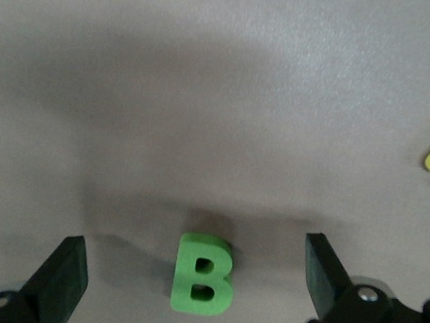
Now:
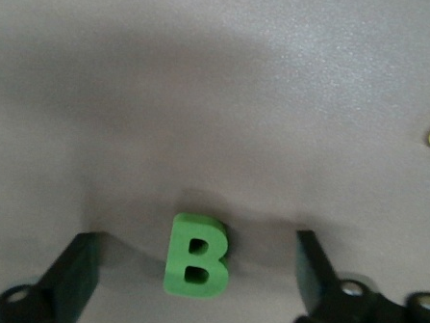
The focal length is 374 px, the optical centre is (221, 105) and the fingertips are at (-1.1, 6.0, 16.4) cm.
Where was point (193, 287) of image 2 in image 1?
[199, 304]
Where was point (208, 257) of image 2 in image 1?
[214, 276]
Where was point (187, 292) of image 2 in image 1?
[193, 309]
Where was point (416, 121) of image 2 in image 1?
[412, 145]
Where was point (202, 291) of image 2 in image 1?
[208, 308]
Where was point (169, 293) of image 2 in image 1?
[176, 309]
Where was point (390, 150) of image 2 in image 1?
[387, 173]
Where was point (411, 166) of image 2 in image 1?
[408, 188]
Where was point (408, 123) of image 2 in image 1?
[405, 147]
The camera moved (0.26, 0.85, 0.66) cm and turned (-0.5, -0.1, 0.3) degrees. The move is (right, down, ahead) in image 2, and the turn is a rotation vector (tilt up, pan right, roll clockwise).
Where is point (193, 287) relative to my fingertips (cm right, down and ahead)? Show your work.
Same point in image 1: (199, 304)
Lens distortion: small
Without the rotation = (199, 304) rotated by (0.5, 0.1, -0.3) degrees = (201, 300)
Disparity in y = 300 - 287 = 13 px
Pixels from centre = 300 - 105 = 195 px
Depth = (focal length * move down - pixels from centre * move ahead) / disparity = (374 * 0.85 - 195 * 0.66) / 13 = (317.9 - 128.7) / 13 = 189.2 / 13 = 14.6 cm
Right of the camera = (x - centre x) * depth / focal length = (193 - 221) * 14.6 / 374 = -1.1 cm
Down from the camera = (y - centre y) * depth / focal length = (287 - 105) * 14.6 / 374 = 7.1 cm
From the fingertips = (right, down, depth) - fingertips = (-1.1, 7.1, 14.6) - (-1.1, 6.0, 16.4) = (0.0, 1.1, -1.8) cm
Between the fingers? yes
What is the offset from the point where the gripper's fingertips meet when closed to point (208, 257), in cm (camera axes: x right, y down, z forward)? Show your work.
Same point in image 1: (214, 276)
Lens distortion: small
Without the rotation = (214, 276) rotated by (0.5, 0.1, -0.3) degrees = (216, 272)
Disparity in y = 272 - 257 = 15 px
Pixels from centre = 272 - 105 = 167 px
Depth = (focal length * move down - pixels from centre * move ahead) / disparity = (374 * 0.85 - 167 * 0.66) / 15 = (317.9 - 110.22) / 15 = 207.68 / 15 = 13.8 cm
Right of the camera = (x - centre x) * depth / focal length = (208 - 221) * 13.8 / 374 = -0.5 cm
Down from the camera = (y - centre y) * depth / focal length = (257 - 105) * 13.8 / 374 = 5.6 cm
From the fingertips = (right, down, depth) - fingertips = (-0.5, 5.6, 13.8) - (-1.1, 6.0, 16.4) = (0.6, -0.4, -2.6) cm
Between the fingers? yes
